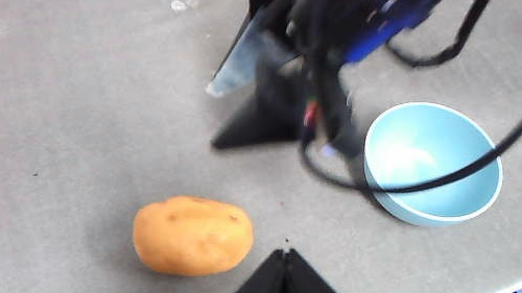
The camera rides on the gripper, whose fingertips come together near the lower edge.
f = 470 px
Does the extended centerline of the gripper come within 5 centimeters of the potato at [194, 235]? no
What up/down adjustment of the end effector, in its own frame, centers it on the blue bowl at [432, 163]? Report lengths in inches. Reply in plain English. The TCP, moving up or down in gripper coordinates to center on the blue bowl at [432, 163], needs to go 3.3 inches down.
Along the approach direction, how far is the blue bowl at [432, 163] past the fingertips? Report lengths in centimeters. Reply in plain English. The axial distance from the jaws to the blue bowl at [432, 163] is 33.0 centimeters.
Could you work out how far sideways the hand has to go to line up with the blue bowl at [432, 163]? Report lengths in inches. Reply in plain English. The side-to-side move that centers the gripper on the blue bowl at [432, 163] is 5.6 inches right.
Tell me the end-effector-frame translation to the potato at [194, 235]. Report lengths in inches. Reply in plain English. Measured from the fingertips in gripper coordinates, the potato at [194, 235] lies 2.6 inches left, 3.8 inches down and 8.1 inches forward.
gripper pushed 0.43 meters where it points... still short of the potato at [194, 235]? no
